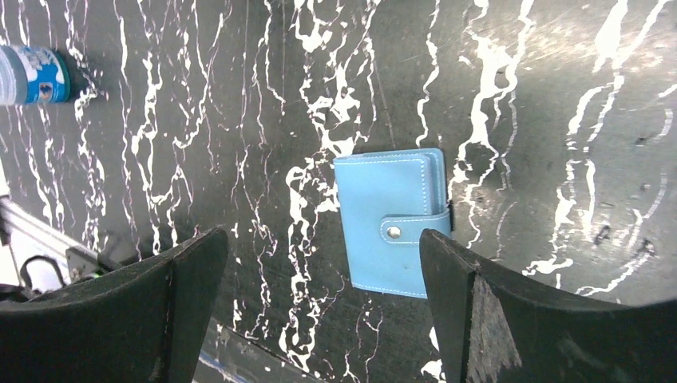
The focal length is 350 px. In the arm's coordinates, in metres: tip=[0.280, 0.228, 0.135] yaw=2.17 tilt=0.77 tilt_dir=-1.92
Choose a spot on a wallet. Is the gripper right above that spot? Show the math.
Wallet: at (391, 183)
Going straight down, the gripper lands at: (398, 185)
Gap right in the image ≈ -0.004 m
Gap up in the image ≈ 0.001 m
Image right, in the arm's axes = (cos(yaw), sin(yaw)) = (cos(2.17), sin(2.17)) = (-0.564, 0.826)
Image up, in the arm's axes = (-sin(yaw), cos(yaw)) = (-0.826, -0.564)
Move = gap right × image right + gap up × image up = -0.004 × (-0.564, 0.826) + 0.001 × (-0.826, -0.564) = (0.001, -0.004) m
Target = tip + move = (0.280, 0.228) + (0.001, -0.004) = (0.281, 0.224) m
Distance to move = √(0.001² + (-0.004)²) = 0.004 m
Lined up (within 0.02 m)? 0.004 < 0.02, so yes
